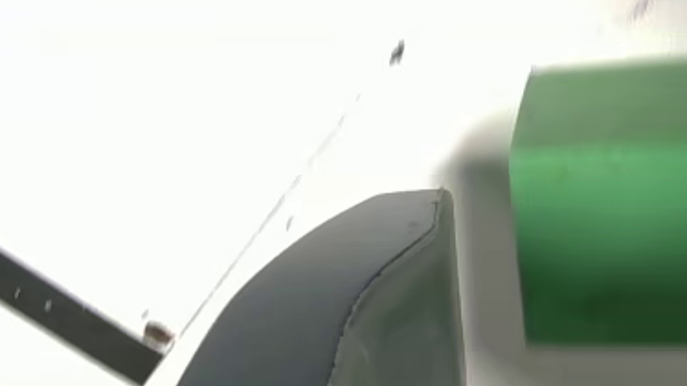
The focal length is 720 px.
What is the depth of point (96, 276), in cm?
19.6
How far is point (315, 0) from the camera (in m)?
0.143
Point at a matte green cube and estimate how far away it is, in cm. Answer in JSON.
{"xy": [645, 206], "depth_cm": 11.0}
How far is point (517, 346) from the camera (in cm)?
18.3
